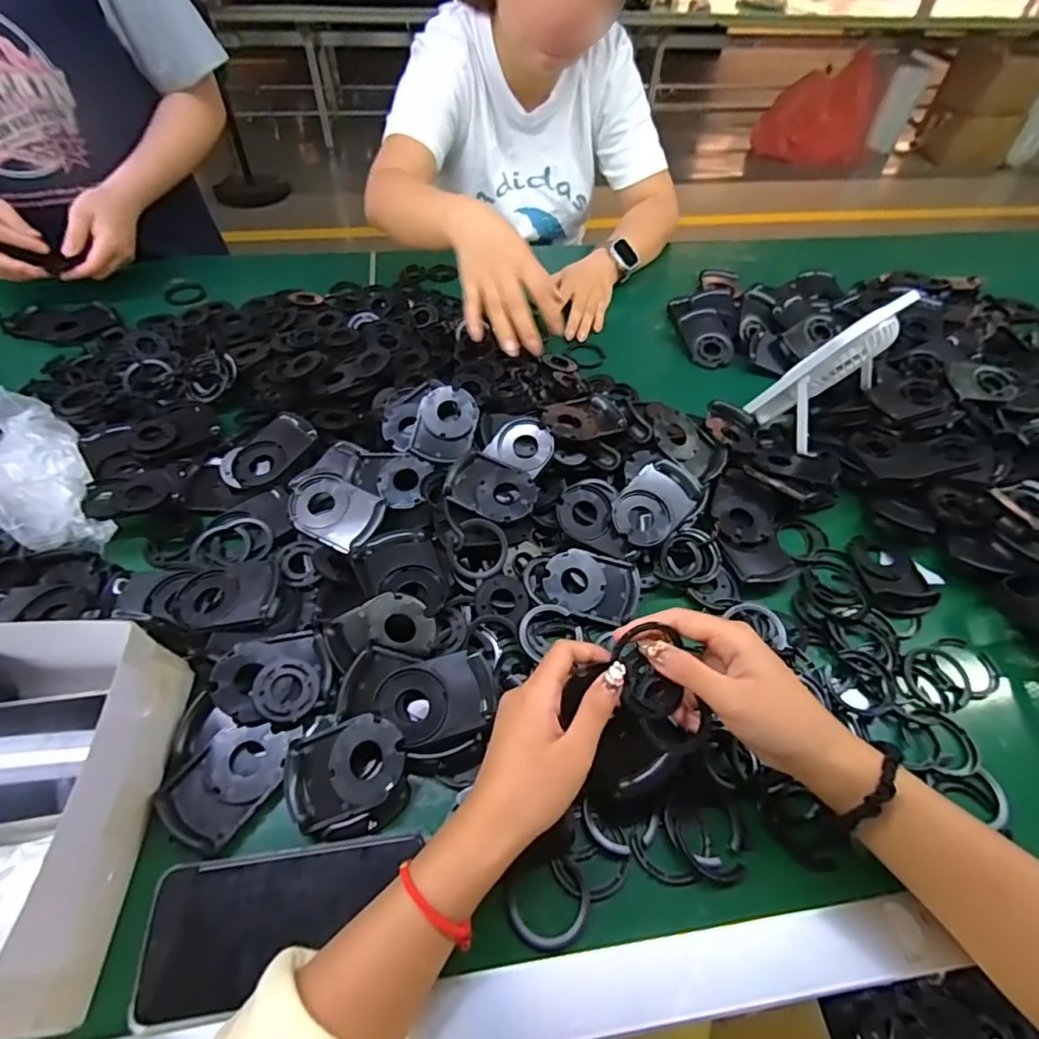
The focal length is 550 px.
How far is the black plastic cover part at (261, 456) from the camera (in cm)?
53.7
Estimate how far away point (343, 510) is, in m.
0.483
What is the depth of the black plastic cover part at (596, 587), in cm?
46.6
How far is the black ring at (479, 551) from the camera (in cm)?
45.9
